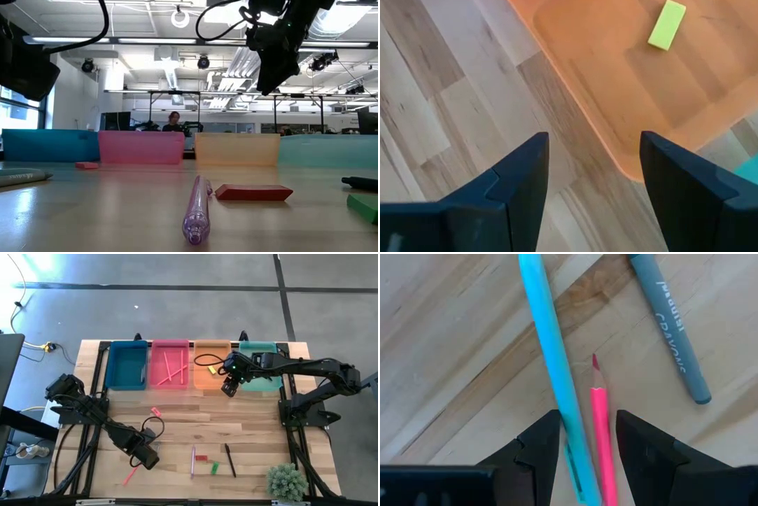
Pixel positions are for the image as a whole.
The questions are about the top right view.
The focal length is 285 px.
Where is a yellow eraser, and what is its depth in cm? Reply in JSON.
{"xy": [666, 24], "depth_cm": 26.3}
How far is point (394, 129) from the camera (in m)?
0.26
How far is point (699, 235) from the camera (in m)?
0.07
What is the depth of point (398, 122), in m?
0.26
